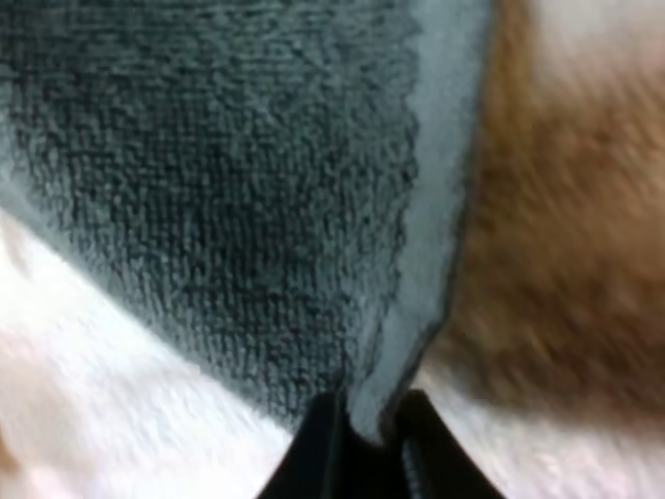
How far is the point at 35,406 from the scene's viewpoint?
350 millimetres

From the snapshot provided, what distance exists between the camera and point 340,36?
13.9cm

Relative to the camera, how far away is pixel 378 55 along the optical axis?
13.7 centimetres

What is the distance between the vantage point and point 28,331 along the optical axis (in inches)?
12.11

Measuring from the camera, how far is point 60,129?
184 millimetres

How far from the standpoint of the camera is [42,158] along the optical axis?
18.9cm

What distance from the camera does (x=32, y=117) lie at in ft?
0.607
